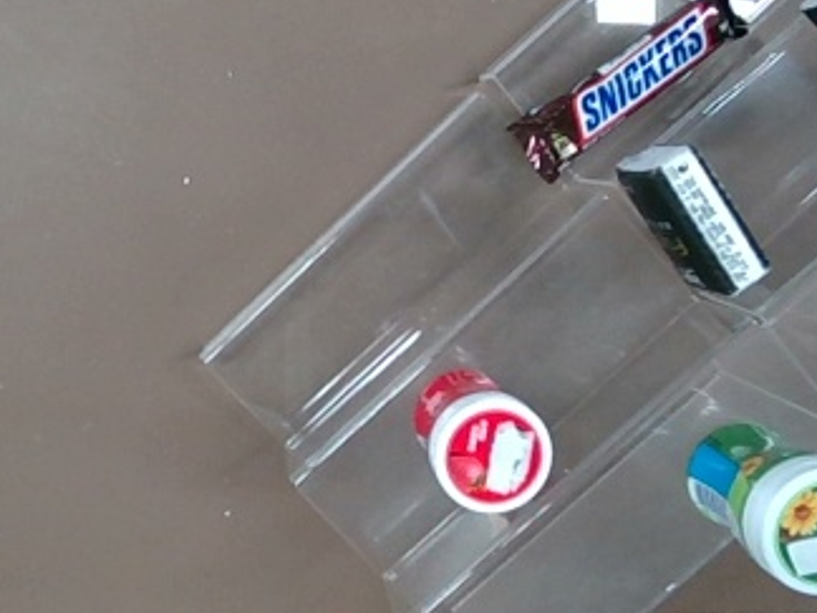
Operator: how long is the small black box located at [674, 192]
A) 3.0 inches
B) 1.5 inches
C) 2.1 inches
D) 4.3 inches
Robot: A)
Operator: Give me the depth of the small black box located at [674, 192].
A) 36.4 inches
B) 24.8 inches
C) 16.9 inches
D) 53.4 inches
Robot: C)
